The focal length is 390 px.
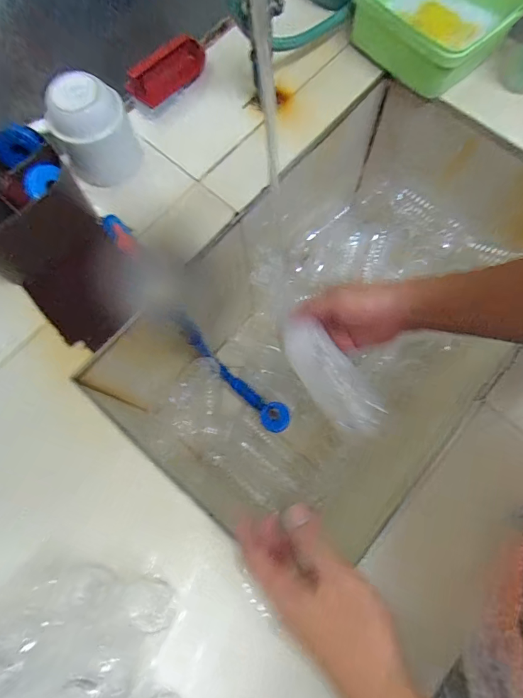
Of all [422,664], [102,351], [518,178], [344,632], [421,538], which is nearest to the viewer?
[344,632]

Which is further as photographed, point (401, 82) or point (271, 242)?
point (271, 242)

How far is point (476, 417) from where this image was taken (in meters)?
0.467

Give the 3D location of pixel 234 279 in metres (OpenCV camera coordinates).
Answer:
(-0.065, -0.169, 0.948)

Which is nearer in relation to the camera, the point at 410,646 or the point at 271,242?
the point at 410,646

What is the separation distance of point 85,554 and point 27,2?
0.604m

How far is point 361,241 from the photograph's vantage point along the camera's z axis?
0.809 metres

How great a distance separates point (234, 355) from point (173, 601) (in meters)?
0.528

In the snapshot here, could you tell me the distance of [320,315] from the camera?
0.445 meters

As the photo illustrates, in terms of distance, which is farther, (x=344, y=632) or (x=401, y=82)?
(x=401, y=82)

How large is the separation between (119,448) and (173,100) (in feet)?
1.734

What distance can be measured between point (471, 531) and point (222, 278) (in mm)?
711

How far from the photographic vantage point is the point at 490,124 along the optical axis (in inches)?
23.27

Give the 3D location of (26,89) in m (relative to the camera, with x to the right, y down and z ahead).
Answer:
(-0.285, -0.314, 0.472)

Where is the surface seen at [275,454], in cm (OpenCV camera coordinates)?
(2.8, 20.9, 77.6)

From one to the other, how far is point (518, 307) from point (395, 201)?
0.464 m

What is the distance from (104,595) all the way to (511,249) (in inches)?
31.99

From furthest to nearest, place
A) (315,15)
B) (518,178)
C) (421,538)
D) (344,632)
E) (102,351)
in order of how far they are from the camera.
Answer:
1. (315,15)
2. (518,178)
3. (102,351)
4. (421,538)
5. (344,632)

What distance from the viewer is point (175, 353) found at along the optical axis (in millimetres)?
749

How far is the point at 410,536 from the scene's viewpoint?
0.451 metres

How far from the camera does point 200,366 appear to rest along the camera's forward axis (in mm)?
715

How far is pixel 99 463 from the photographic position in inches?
18.61

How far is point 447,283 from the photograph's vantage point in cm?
41.3
